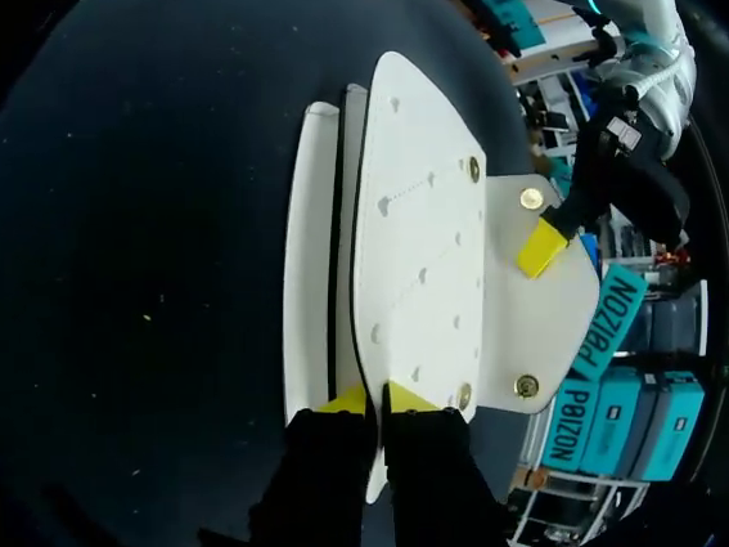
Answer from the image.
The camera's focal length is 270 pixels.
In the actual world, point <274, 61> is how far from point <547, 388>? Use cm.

roughly 29.1 centimeters

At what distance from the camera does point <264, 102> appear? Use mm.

roughly 119 millimeters

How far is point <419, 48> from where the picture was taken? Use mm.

roughly 221 millimeters

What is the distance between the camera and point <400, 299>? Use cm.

roughly 11.5 centimeters

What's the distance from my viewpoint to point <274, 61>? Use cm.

roughly 12.1 centimeters

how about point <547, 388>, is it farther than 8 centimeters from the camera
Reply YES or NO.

YES

